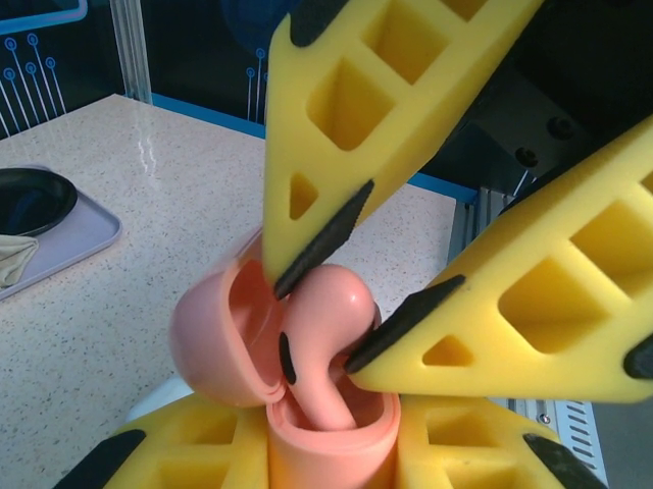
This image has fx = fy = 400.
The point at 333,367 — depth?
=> 6.2 centimetres
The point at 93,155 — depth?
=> 61.9 centimetres
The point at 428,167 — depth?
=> 74.4 centimetres
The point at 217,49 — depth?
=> 74.8 centimetres
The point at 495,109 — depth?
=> 10.6 centimetres
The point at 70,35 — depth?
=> 67.4 centimetres
